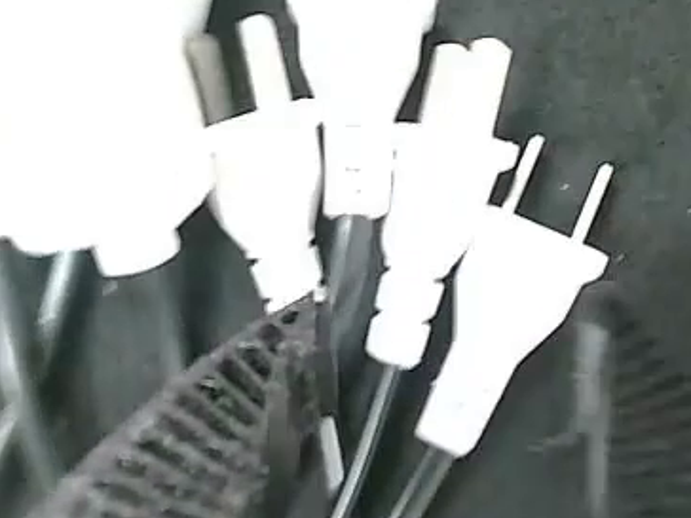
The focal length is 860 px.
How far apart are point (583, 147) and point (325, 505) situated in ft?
0.258

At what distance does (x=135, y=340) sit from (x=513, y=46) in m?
0.087

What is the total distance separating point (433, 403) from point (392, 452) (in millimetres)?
15

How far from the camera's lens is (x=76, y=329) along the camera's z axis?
164 mm

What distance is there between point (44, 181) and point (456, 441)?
79mm

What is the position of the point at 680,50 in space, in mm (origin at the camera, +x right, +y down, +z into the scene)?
(59, -36, 145)

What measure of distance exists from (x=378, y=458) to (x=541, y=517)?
31mm

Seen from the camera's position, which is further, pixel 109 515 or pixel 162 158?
pixel 162 158

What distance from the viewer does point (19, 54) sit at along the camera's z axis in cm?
13.3

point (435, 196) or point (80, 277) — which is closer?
point (435, 196)

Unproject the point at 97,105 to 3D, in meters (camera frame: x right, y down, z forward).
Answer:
(-0.038, -0.024, 0.135)

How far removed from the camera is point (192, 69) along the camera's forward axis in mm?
146

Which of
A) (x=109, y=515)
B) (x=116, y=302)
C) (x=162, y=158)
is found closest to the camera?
(x=109, y=515)

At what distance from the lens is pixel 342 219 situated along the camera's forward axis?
14.8 centimetres

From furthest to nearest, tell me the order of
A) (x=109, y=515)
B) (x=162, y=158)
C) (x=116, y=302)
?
(x=116, y=302) > (x=162, y=158) > (x=109, y=515)

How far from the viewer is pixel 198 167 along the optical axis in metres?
0.142

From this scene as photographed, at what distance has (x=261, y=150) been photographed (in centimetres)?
14.3

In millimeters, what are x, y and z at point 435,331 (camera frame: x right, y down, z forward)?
(16, 13, 154)

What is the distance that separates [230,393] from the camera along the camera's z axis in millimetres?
108

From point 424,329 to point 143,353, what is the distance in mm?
53

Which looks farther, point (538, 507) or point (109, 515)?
point (538, 507)

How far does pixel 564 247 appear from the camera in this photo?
5.53 inches

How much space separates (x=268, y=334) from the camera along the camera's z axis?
120 millimetres
